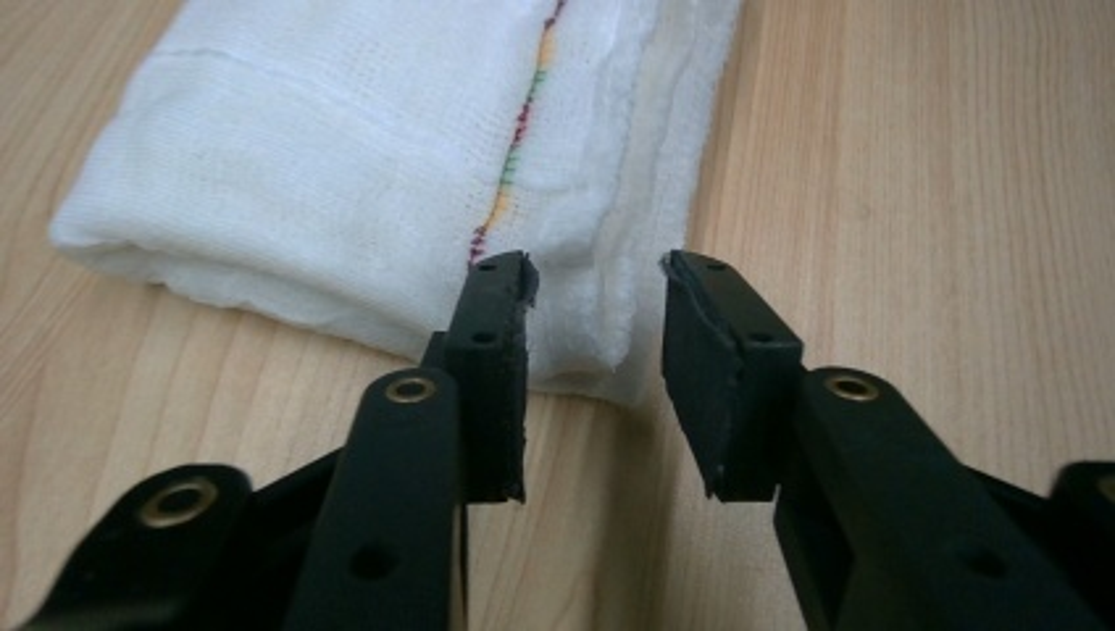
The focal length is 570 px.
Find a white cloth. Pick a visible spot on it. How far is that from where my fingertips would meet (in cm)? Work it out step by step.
Where the fingertips would meet: at (583, 291), depth ≈ 10.8 cm
White cloth: at (287, 190), depth ≈ 11.6 cm
Ahead = object depth − fingertip depth = 11.6 − 10.8 = 0.8 cm
Right of the fingertips ≈ -6.0 cm
Down from the fingertips ≈ -2.1 cm
Total distance = √(ahead² + right² + down²) = √(0.8² + (-6.0)² + (-2.1)²) = 6.4 cm
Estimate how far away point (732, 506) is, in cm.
11.1
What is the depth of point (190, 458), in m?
0.12
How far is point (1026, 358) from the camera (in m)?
0.12
